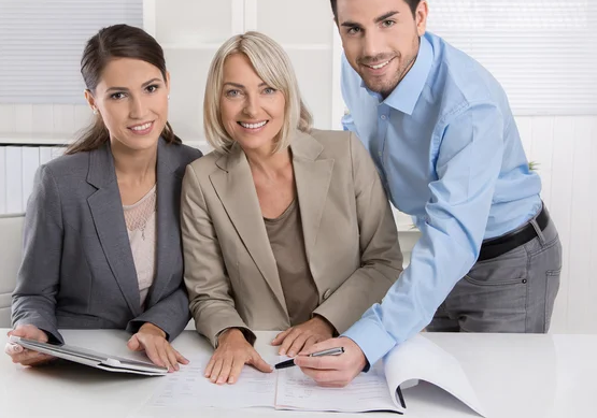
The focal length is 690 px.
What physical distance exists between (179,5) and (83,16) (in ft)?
2.38

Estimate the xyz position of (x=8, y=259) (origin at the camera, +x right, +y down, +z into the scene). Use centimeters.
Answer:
(-97, 17, 230)

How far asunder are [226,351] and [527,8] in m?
3.13

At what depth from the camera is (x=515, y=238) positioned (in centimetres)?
204

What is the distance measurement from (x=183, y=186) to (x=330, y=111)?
6.30ft

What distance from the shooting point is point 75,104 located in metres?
4.12

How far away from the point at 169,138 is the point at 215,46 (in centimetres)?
172

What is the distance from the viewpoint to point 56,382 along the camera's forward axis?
1.46 metres

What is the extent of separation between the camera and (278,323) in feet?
6.16

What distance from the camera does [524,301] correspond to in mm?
2069

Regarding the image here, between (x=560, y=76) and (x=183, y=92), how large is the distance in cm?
216

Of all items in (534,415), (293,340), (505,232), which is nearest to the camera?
(534,415)

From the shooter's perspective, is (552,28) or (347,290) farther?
(552,28)

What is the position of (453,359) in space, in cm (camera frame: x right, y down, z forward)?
(33, 32, 148)

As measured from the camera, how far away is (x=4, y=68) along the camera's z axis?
4.10 meters

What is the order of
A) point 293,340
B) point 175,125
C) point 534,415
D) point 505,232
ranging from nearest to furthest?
point 534,415, point 293,340, point 505,232, point 175,125

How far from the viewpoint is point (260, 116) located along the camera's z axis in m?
1.82

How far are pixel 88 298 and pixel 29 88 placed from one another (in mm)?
2681

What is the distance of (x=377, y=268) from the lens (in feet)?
6.08

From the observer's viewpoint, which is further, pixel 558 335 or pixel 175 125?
pixel 175 125

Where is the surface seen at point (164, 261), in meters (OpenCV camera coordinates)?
(-0.36, 0.14, 1.86)

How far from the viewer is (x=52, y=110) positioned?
4108mm

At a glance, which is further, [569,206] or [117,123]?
[569,206]
